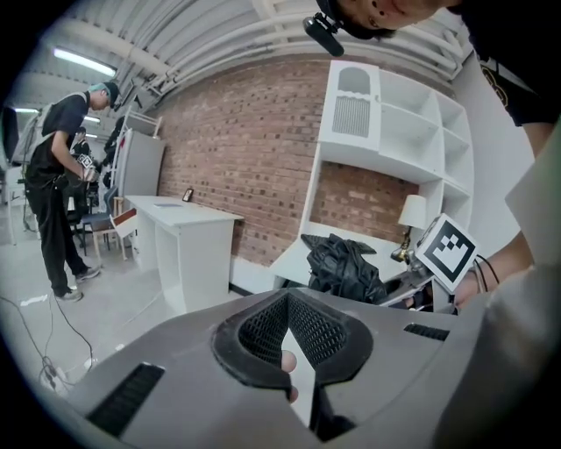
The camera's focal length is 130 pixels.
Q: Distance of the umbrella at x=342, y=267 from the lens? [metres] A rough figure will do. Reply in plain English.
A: The estimated depth of the umbrella at x=342, y=267 from the camera is 0.18 m.
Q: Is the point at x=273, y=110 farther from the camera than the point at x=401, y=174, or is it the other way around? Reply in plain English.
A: In terms of distance to the camera, between the point at x=273, y=110 and the point at x=401, y=174 the larger belongs to the point at x=273, y=110.
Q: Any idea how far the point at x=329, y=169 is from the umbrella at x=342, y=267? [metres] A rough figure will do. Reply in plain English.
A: From the point at x=329, y=169 to the umbrella at x=342, y=267 it is 0.84 m.
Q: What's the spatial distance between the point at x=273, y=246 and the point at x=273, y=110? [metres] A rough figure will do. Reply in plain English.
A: A straight line from the point at x=273, y=246 to the point at x=273, y=110 would be 1.15 m long.
